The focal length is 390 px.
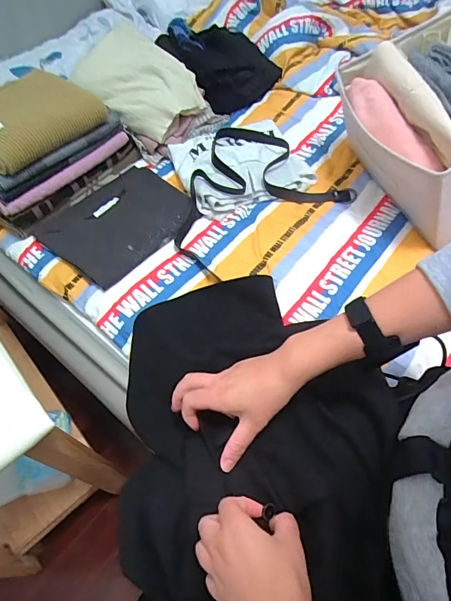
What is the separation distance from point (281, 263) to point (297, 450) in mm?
374

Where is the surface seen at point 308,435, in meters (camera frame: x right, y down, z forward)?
(0.096, 0.157, 0.456)

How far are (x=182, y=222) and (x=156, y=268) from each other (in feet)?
0.390

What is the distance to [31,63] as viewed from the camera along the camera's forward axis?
113.1 centimetres

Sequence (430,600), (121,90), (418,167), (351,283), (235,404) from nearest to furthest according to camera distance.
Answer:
1. (430,600)
2. (235,404)
3. (418,167)
4. (351,283)
5. (121,90)

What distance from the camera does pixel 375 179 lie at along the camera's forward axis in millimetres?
819

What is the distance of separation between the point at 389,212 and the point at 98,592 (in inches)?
40.03

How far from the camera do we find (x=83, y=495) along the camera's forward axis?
82.8 cm

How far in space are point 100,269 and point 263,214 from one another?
344 mm

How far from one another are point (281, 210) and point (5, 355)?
1.860 ft

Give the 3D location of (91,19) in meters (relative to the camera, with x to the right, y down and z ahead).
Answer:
(-0.414, -0.868, 1.211)

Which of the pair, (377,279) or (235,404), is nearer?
(235,404)

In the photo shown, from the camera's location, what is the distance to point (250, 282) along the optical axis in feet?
2.230

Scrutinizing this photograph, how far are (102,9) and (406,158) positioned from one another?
1.189m

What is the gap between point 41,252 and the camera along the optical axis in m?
0.780

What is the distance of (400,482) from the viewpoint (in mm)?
363

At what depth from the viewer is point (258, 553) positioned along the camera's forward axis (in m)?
0.323

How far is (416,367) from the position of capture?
600 mm

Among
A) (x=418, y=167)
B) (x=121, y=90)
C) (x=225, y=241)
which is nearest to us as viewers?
(x=418, y=167)

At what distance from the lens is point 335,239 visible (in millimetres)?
778

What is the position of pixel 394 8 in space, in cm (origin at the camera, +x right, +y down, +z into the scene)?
(47.6, -82.1, 110.0)

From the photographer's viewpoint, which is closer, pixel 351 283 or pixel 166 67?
pixel 351 283

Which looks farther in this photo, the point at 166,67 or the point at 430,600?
the point at 166,67
